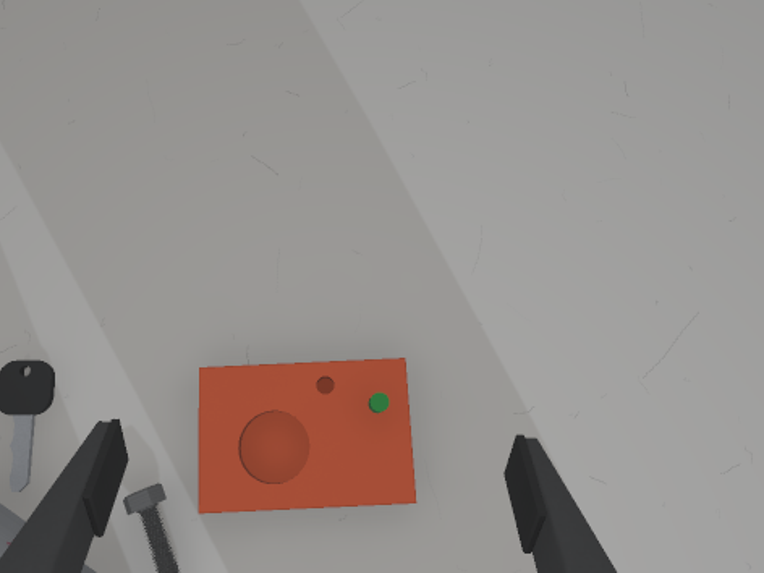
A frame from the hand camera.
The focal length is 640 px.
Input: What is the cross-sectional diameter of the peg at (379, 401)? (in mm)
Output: 7mm
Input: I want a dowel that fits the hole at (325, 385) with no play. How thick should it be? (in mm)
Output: 7mm
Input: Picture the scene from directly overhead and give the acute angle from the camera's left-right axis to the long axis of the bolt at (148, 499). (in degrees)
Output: 66°
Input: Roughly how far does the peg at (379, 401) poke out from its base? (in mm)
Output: 12mm
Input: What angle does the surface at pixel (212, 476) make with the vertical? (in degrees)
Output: 90°
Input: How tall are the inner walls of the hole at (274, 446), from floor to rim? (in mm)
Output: 6mm
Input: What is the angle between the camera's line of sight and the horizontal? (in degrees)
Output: 76°
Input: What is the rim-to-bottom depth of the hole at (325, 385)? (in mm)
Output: 8mm
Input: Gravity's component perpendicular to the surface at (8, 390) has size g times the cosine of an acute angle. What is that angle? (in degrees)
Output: 0°
